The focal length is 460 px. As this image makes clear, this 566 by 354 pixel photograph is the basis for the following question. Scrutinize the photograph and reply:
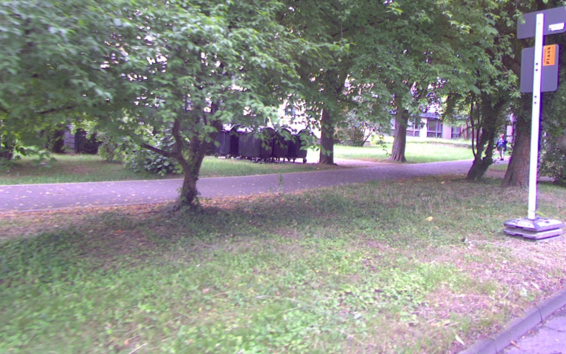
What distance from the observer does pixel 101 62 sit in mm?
3630

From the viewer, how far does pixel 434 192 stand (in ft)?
34.3

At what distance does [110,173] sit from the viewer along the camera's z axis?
11.1m

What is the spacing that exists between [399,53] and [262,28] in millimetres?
2244

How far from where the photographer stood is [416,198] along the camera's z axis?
9527 millimetres

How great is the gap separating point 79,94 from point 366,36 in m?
3.85

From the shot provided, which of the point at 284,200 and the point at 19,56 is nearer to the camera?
the point at 19,56

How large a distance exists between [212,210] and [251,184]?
11.4 feet

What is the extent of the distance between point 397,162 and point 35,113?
19626 mm

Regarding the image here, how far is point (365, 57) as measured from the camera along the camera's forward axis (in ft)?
18.5

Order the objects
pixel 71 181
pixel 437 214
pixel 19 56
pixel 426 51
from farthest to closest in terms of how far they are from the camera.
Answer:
pixel 71 181
pixel 437 214
pixel 426 51
pixel 19 56

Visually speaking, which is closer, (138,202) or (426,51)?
(426,51)

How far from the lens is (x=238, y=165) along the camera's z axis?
50.0 feet

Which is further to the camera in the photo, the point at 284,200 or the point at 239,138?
the point at 239,138

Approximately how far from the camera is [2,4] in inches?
92.0

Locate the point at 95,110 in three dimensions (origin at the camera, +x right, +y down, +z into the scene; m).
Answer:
(-1.46, -0.50, 3.44)

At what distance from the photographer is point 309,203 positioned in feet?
27.4

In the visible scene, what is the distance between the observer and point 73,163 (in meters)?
13.1

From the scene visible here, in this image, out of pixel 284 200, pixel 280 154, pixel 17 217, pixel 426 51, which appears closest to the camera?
pixel 17 217

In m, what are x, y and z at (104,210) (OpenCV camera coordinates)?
(-2.58, 0.48, 6.48)

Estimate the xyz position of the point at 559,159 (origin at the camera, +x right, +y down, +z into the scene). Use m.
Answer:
(8.00, -0.55, 14.68)

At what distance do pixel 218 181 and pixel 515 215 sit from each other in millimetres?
5795

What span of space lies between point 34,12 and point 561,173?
16291 millimetres
